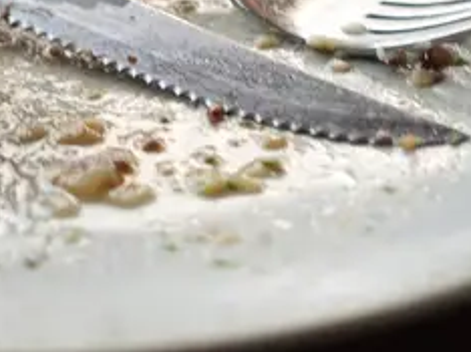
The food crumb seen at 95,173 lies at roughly 41.5 cm from the camera.
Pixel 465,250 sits 38.9 cm from the camera.
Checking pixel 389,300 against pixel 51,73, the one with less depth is pixel 389,300.
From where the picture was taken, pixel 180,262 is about 39.3 cm away.
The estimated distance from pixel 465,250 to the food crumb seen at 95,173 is 7.0 cm.
